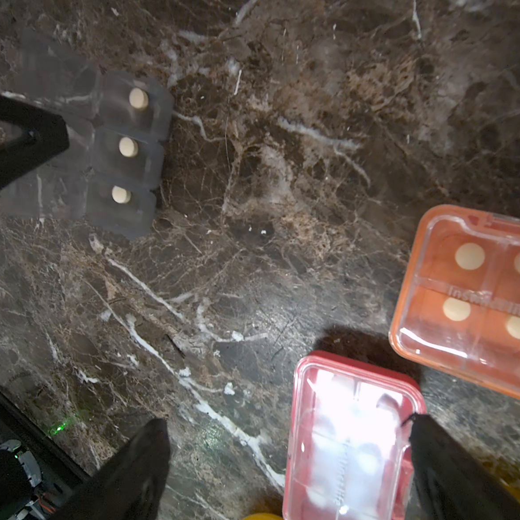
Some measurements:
The Euclidean distance from the gripper fingertips to the orange pillbox @ (506, 303) is 104 mm.
In the plane normal to the approach direction, the tool must move to align with the red pillbox @ (353, 441) by 34 mm to the right and 64 mm down.
The along-axis distance from the fingertips to the red pillbox @ (353, 441) works out to 42 mm.
